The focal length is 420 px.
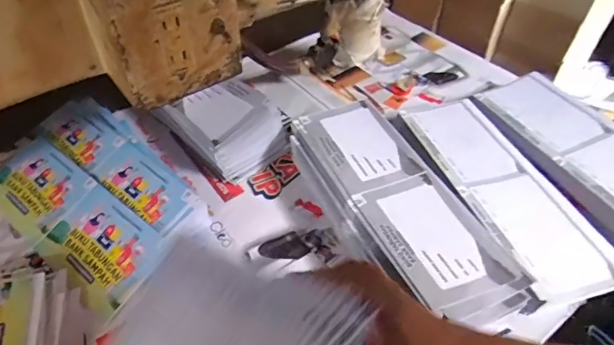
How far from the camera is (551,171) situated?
0.585 metres

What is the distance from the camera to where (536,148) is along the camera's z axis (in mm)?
618

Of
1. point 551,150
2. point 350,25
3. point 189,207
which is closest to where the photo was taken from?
point 189,207

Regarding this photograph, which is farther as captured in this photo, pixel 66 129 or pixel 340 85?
pixel 340 85

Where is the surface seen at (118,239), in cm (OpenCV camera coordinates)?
(-22.3, 7.9, 48.8)

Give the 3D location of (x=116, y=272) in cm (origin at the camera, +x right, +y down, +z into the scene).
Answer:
(-21.5, 11.2, 46.5)

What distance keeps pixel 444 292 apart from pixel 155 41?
357 millimetres

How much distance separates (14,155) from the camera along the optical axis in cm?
58.7

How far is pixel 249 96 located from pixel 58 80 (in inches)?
9.76

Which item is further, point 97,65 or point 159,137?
point 159,137

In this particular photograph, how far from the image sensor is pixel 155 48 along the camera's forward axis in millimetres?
372

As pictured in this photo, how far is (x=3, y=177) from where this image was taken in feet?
1.853

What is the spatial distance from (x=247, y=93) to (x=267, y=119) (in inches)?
2.61

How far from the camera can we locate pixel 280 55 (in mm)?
808

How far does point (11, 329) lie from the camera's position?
39.5 cm

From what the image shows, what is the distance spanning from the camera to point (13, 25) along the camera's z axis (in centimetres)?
37.5

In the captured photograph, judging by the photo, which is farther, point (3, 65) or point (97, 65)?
point (97, 65)

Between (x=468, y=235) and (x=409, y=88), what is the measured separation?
349 millimetres

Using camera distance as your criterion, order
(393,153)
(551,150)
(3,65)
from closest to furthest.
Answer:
(3,65) < (393,153) < (551,150)

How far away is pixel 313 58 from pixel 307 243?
34.8 centimetres

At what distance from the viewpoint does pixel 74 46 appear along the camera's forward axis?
41.9cm

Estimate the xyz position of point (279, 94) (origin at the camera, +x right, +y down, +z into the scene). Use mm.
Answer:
(-48, -135, 724)

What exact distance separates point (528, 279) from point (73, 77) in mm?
513
